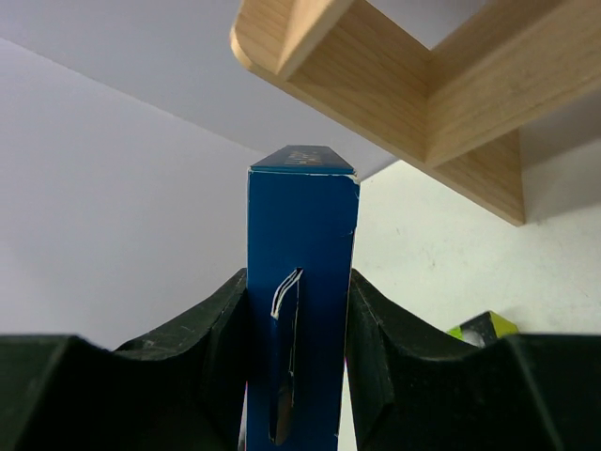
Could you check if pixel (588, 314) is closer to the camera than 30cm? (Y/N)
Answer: N
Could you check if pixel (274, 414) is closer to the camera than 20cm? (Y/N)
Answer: Y
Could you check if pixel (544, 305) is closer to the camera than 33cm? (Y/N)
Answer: N
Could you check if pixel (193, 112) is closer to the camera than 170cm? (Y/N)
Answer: Y
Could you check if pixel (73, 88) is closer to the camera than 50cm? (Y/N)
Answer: N
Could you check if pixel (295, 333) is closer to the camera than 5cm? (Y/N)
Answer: N
